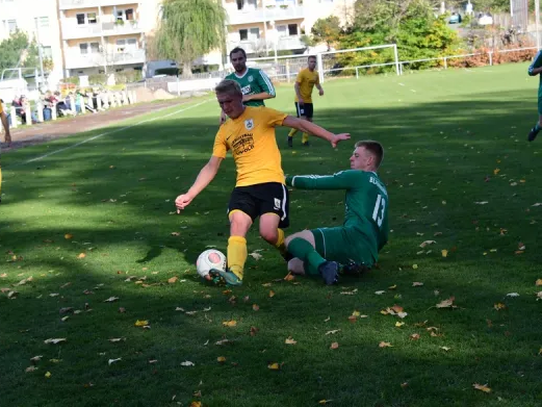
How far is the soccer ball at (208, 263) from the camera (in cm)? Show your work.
Endpoints: (195, 263), (225, 263)
Real span ≈ 27.6 cm
Span in pixels = 225 − 195 = 30 px
Focal length ≈ 920 px
Distance = focal length × real span / span in pixels = 920 × 27.6 / 30 = 846.4 cm
